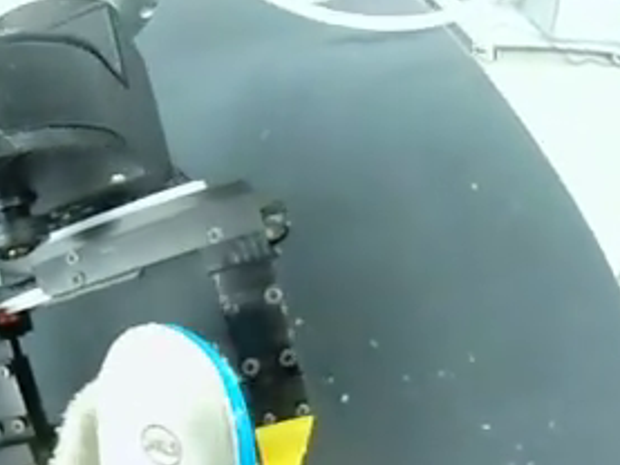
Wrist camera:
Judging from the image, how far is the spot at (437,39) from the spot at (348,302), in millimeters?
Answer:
I get 237 millimeters.
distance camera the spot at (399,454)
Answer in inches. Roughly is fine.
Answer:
Close to 7 inches.
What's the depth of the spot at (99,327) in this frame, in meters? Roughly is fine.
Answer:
It's roughly 0.21 meters from the lens.
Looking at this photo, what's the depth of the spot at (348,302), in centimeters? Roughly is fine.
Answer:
Roughly 21 centimeters.
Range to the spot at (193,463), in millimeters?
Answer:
Somewhere near 107 millimeters.
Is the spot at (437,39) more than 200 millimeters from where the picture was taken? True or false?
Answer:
True
